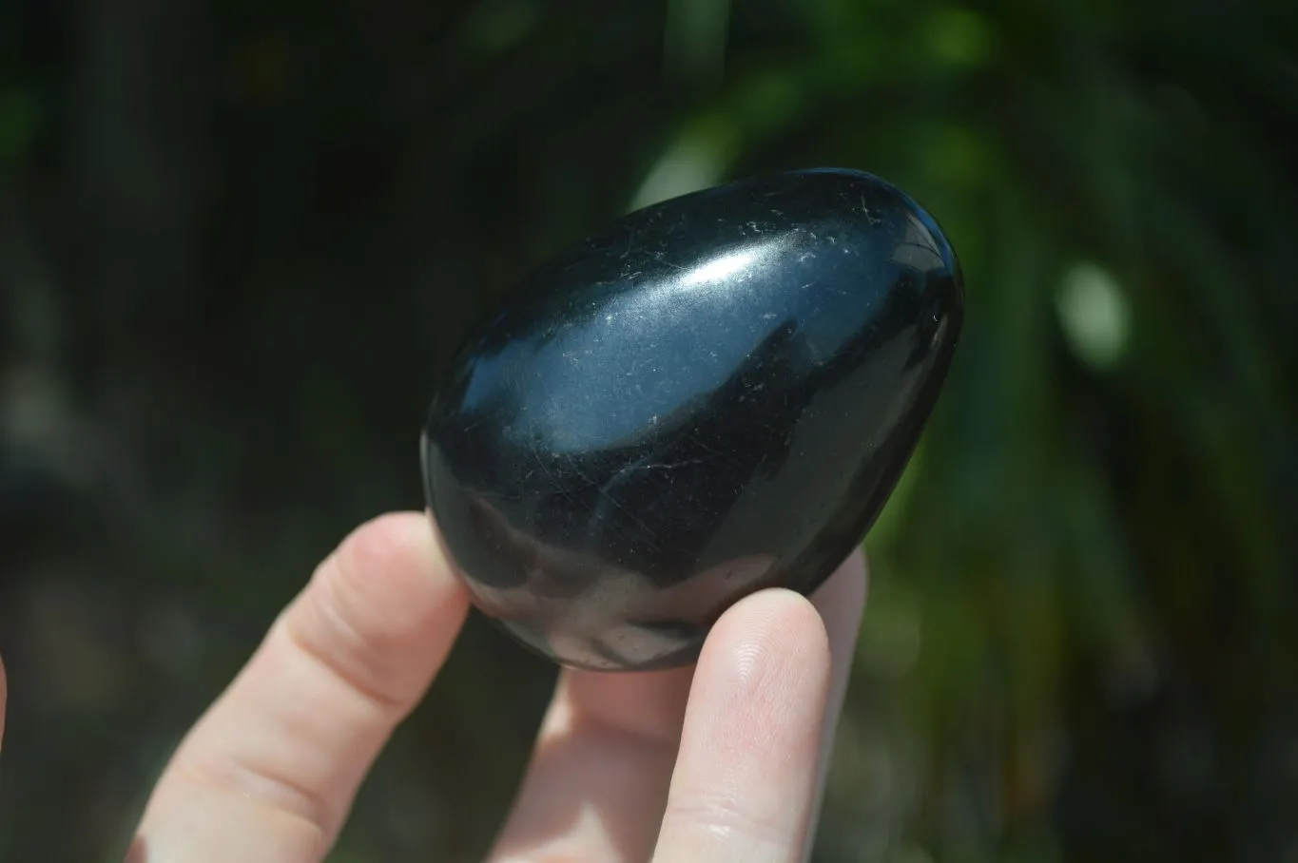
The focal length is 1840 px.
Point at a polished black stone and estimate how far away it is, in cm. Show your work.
Location: (690, 412)
Edge pixels: (469, 586), (932, 220)
Size in pixels = sqrt((932 - 469)^2 + (586 - 220)^2) = 590 px
Physical size ≈ 7.0 cm
Depth = focal length * physical size / size in pixels = 1840 * 7.0 / 590 = 21.8 cm
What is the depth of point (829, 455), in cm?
21.7
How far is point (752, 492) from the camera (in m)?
0.216
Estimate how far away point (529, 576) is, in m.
0.222
